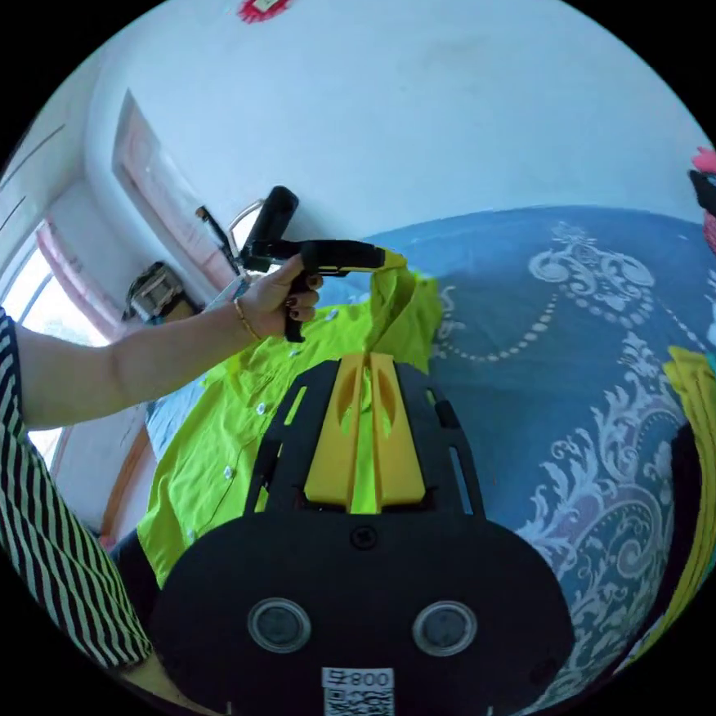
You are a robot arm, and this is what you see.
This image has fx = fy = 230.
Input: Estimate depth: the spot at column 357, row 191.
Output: 58.9 cm
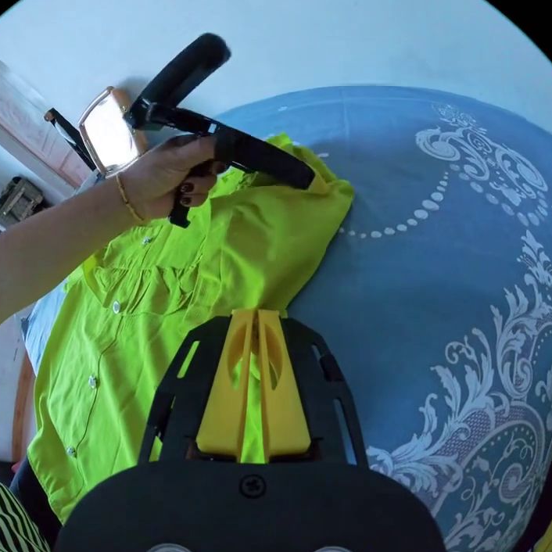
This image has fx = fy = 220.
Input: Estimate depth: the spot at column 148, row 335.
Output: 21.8 cm
